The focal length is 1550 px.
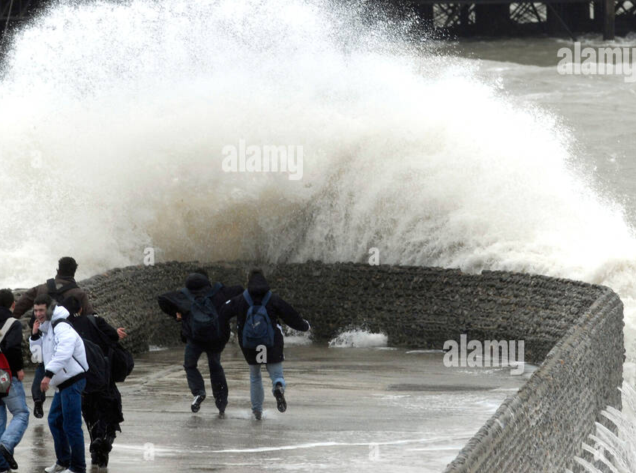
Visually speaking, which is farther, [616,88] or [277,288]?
[616,88]

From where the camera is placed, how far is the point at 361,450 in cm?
1128

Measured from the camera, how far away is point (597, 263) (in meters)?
18.6

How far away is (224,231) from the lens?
2165cm

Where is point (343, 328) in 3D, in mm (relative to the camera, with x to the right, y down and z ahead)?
(300, 1073, 18136)

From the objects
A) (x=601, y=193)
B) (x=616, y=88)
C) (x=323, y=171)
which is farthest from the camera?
(x=616, y=88)

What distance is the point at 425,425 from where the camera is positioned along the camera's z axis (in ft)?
40.6

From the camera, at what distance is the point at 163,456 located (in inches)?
428

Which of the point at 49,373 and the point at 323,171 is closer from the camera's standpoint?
the point at 49,373

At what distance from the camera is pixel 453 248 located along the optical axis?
66.2ft

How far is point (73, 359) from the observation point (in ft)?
31.6

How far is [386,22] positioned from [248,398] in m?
42.2

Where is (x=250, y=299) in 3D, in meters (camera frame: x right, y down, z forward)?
(-0.52, 0.49, 12.12)

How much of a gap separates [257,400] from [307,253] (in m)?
9.16

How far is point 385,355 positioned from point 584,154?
825 inches

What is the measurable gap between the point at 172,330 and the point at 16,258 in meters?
3.71

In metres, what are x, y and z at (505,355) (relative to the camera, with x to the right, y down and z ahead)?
(1.94, 1.23, 16.21)

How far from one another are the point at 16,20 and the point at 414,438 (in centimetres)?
3016

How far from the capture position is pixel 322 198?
21525 millimetres

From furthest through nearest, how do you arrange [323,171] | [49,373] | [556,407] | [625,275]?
[323,171] > [625,275] > [556,407] > [49,373]

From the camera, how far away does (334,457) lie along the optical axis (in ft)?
36.1

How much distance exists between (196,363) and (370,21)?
139 feet

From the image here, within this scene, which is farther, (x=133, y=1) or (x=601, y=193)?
(x=133, y=1)
